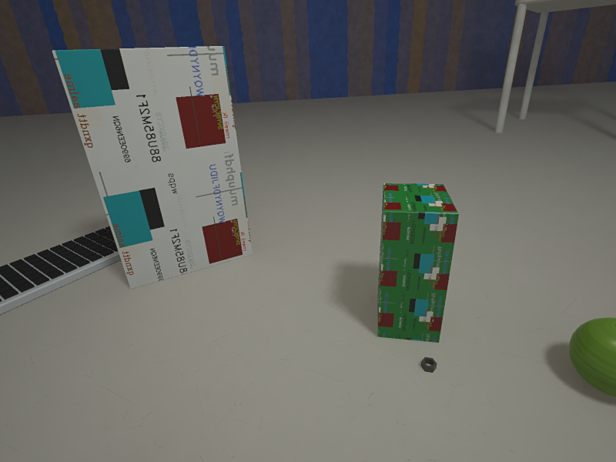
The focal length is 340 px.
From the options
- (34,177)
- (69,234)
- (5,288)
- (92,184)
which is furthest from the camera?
(34,177)

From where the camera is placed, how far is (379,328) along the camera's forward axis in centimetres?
37.7

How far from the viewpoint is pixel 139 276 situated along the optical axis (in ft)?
1.614

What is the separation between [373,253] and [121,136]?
1.276 ft

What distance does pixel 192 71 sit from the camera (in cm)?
42.8

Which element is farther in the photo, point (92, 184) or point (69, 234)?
point (92, 184)

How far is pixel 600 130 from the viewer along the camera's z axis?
130.8 cm

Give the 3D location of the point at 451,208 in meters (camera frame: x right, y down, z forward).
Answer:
(0.132, -0.021, 0.316)

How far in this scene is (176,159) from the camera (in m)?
0.457

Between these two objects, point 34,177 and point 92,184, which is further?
point 34,177

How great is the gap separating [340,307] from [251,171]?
0.688 meters

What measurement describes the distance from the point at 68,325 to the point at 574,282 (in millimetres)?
656

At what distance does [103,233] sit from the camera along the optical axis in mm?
631

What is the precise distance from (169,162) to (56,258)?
278 mm

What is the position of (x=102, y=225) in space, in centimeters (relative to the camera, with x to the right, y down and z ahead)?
(-42.6, -1.2, 71.1)

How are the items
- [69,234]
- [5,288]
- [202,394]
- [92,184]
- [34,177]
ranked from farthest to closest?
[34,177]
[92,184]
[69,234]
[5,288]
[202,394]

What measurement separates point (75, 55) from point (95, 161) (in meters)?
0.115

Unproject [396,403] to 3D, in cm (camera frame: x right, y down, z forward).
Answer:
(7.9, 15.5, 30.8)

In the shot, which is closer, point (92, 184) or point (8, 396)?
point (8, 396)

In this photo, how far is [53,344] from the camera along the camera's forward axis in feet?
1.307

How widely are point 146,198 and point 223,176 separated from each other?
0.107 metres

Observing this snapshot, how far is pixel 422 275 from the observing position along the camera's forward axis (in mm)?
339

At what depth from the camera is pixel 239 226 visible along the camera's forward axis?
1.762 ft
